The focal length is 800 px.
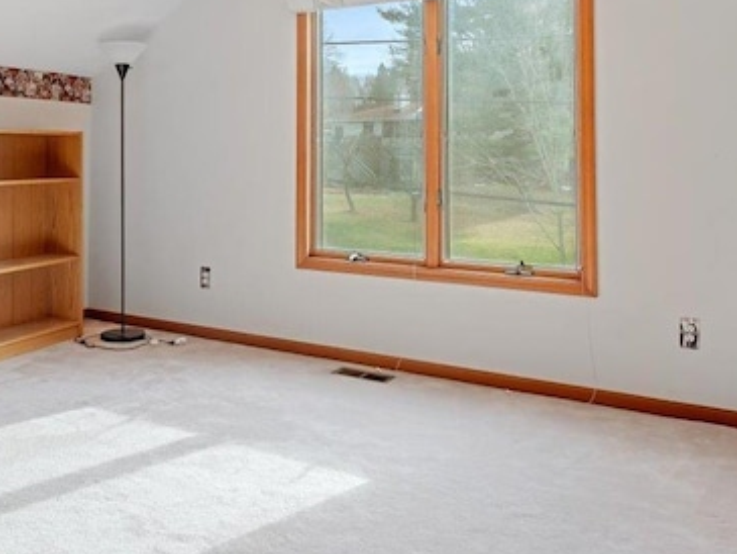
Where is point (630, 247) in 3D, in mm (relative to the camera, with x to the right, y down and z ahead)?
(1150, -136, 3720)

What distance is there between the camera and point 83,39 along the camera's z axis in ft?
14.9

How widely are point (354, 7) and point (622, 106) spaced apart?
4.90 feet

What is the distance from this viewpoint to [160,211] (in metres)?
4.92

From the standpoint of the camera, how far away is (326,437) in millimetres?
3203

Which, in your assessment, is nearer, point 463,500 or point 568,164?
point 463,500

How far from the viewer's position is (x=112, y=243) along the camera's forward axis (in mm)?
5138

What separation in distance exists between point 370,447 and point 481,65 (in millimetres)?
2019

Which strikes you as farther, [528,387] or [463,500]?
[528,387]

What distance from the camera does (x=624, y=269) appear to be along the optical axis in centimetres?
374

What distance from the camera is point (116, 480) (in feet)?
8.83

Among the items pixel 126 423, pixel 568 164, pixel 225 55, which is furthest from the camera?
pixel 225 55

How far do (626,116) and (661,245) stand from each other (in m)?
0.59

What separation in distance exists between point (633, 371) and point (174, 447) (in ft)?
6.74

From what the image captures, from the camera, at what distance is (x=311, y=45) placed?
4.40 metres

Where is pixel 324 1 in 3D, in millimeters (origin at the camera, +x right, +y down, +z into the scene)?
(-239, -1481, 4215)

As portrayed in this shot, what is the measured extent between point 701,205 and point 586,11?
1.01 meters

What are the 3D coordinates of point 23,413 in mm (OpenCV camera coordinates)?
(-1491, 593, 3313)

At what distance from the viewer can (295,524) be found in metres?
2.44

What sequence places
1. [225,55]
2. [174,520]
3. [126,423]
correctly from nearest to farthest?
[174,520], [126,423], [225,55]

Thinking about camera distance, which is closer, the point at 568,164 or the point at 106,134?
the point at 568,164

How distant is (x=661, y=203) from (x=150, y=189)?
2.96m

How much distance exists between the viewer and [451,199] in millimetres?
4184
